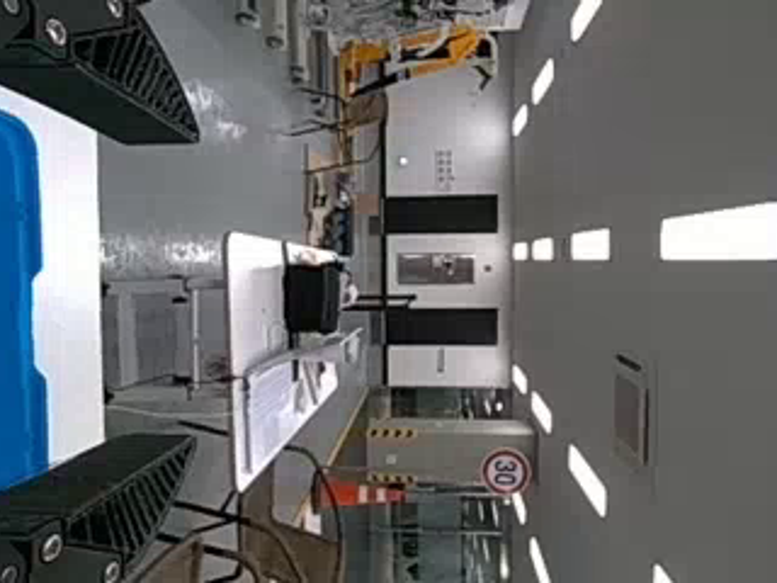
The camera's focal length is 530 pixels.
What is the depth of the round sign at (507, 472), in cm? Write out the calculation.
Real size: about 44.8 cm
Edges: (484, 472), (530, 472)
Size in the image = 530 - 484 = 46 px
Depth = focal length * real size / size in the image = 530 * 44.8 / 46 = 516.2 cm
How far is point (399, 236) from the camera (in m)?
8.977
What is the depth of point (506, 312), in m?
9.087
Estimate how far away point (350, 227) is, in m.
5.993
